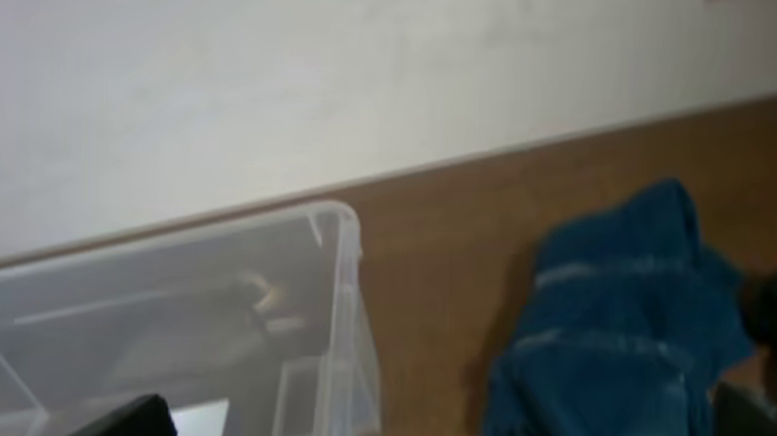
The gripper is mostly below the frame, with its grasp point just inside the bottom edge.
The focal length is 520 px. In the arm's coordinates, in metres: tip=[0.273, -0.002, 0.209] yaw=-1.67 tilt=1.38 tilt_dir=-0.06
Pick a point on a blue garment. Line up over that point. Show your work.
Blue garment: pixel (613, 361)
Spot straight below the gripper: below the picture
Gap right in the picture ≈ 0.081 m
Gap up in the picture ≈ 0.143 m
Picture right, in the arm's axes = (cos(yaw), sin(yaw)) = (cos(-1.67), sin(-1.67)) = (-0.099, -0.995)
Picture up, in the arm's axes = (-sin(yaw), cos(yaw)) = (0.995, -0.099)
Move = gap right * picture right + gap up * picture up = 0.081 * (-0.099, -0.995) + 0.143 * (0.995, -0.099) = (0.134, -0.095) m
New position = tip + move = (0.273, -0.002) + (0.134, -0.095) = (0.407, -0.097) m
Distance to move = sqrt(0.134^2 + (-0.095)^2) = 0.164 m
Lined up to begin with (within 0.02 m)? 0.164 >= 0.02, so no
